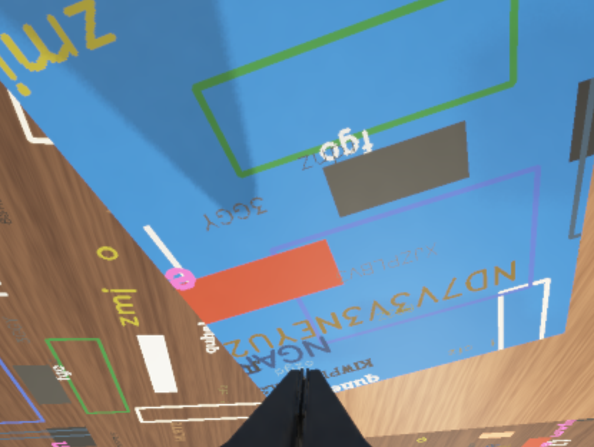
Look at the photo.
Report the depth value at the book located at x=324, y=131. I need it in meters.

0.089 metres

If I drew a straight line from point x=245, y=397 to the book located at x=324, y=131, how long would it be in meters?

0.162 metres

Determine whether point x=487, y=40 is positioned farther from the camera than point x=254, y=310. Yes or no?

No

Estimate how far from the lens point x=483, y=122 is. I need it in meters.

0.089 metres

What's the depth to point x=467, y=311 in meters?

0.134 metres

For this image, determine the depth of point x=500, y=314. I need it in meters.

0.136 metres

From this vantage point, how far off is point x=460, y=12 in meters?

0.074 metres

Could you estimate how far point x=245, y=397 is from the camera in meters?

0.193 metres

